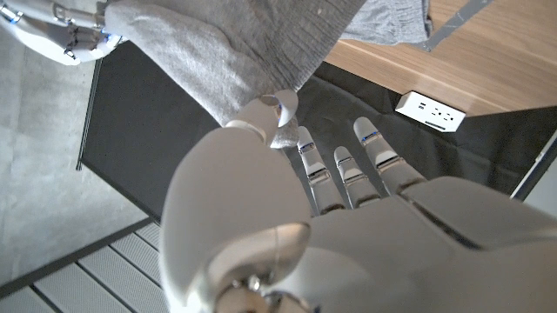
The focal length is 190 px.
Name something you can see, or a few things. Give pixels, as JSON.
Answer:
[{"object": "cloth", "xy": [235, 52]}]

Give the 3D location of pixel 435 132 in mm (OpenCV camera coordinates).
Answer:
(463, -90, 570)

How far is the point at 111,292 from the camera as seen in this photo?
1.205 m

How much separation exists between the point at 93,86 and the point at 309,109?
1000 millimetres

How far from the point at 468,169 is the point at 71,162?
170.0cm

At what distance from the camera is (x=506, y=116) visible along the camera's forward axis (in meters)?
0.514

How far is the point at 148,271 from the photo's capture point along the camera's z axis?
137.6 cm

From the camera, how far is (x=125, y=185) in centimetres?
88.8

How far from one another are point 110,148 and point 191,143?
44.4cm

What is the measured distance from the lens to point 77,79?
88.6 centimetres

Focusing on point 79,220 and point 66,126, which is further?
point 79,220

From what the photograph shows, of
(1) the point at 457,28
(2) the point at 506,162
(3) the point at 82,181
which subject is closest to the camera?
(1) the point at 457,28

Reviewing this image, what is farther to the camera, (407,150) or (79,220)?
(79,220)

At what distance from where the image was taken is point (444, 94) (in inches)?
18.08

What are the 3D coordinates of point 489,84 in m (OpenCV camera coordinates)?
(0.380, -0.135, 0.349)

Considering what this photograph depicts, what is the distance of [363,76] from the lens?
0.602 meters

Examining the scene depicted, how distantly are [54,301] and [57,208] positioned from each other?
478 mm

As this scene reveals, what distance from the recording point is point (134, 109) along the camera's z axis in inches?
32.92
